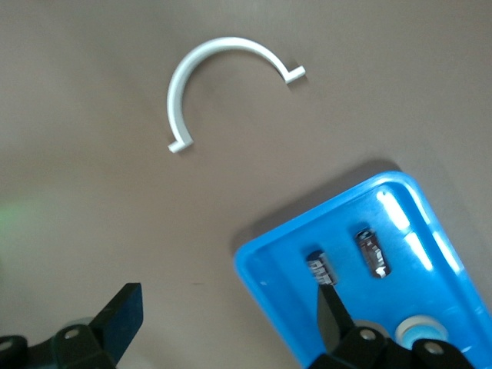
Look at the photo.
> Is the blue tray at (429,284) within the 16 cm mark from the gripper's fingertips when measured in a straight line? Return JSON.
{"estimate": false}
> Considering only up and down in the image, which one takes the gripper away from the curved white bracket at (223,44)? Return JSON.
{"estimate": "down"}
> Is the gripper on the left-hand side of the curved white bracket at (223,44)? Return JSON.
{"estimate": false}
